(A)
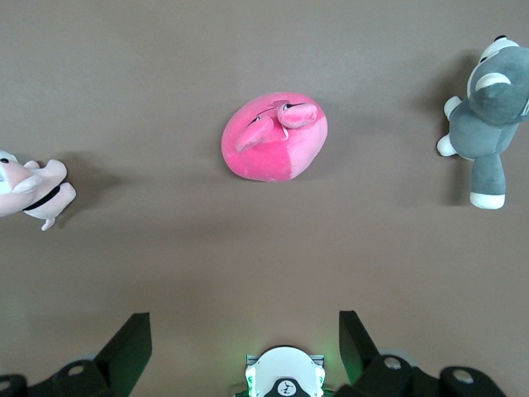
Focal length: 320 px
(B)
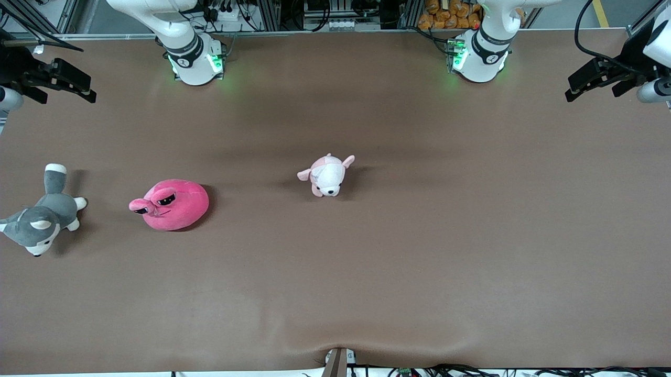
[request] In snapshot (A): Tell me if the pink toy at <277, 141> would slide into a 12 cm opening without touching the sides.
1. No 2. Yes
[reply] 1. No
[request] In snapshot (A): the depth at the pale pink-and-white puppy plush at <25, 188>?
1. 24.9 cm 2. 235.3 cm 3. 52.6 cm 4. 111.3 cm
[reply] 3. 52.6 cm
